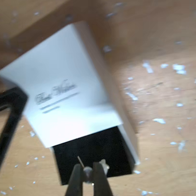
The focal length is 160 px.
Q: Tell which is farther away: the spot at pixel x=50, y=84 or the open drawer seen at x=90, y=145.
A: the open drawer seen at x=90, y=145
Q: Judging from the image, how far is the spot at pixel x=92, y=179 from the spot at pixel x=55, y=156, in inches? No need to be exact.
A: 3 inches
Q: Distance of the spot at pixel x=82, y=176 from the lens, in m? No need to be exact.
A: 0.10 meters
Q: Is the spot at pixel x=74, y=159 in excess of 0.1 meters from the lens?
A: yes
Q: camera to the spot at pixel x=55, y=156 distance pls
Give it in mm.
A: 156 millimeters
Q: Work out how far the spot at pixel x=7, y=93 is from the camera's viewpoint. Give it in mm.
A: 123 millimeters
